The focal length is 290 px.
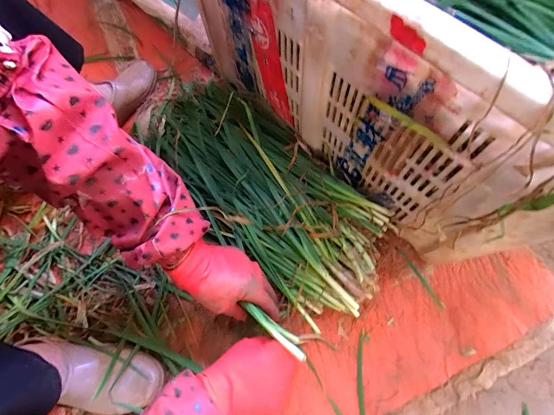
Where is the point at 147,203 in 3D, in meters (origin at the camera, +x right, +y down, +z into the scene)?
(-0.128, -0.004, 0.289)

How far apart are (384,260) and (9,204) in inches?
27.01

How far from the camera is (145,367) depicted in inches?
16.29

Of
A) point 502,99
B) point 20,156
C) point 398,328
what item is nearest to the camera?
point 502,99

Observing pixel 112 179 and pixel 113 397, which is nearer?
pixel 112 179

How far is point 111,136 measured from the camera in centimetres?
26.3

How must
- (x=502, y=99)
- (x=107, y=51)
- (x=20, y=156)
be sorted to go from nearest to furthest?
(x=502, y=99), (x=20, y=156), (x=107, y=51)

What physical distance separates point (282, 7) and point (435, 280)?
1.490ft

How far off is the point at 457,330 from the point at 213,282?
1.236 ft

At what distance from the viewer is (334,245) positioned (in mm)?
423

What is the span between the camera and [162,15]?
0.587m

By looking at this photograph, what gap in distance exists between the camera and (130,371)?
16.04 inches

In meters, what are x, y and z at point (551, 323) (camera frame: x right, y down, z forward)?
(0.417, 0.176, 0.444)

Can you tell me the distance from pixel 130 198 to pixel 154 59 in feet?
1.662

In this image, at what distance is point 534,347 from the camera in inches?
17.17

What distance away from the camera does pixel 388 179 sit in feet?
1.276

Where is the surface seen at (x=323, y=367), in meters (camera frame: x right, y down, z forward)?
(0.068, 0.239, 0.435)

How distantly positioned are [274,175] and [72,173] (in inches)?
10.91

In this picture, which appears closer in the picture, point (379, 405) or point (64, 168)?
point (64, 168)

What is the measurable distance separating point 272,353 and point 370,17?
0.351 meters

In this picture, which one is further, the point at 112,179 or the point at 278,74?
the point at 278,74

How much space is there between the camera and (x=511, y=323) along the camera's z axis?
44.4 cm

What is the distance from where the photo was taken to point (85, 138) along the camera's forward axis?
0.828ft
